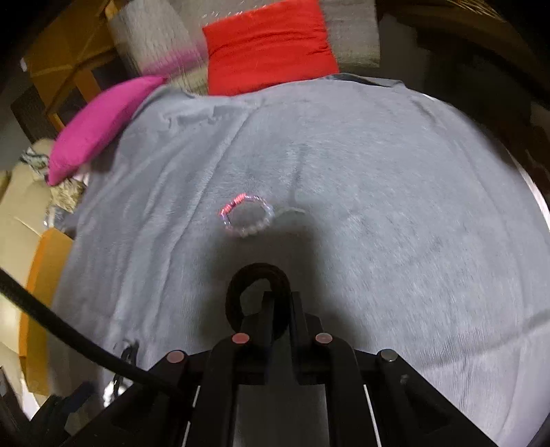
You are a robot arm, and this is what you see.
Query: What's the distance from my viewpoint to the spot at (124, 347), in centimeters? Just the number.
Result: 15.1
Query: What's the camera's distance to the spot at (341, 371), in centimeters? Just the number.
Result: 5.8
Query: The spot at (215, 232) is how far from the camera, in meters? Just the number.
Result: 0.191
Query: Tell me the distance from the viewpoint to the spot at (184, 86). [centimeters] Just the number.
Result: 65.2
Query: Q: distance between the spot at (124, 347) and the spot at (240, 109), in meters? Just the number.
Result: 0.422
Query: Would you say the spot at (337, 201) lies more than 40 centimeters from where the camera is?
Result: No.
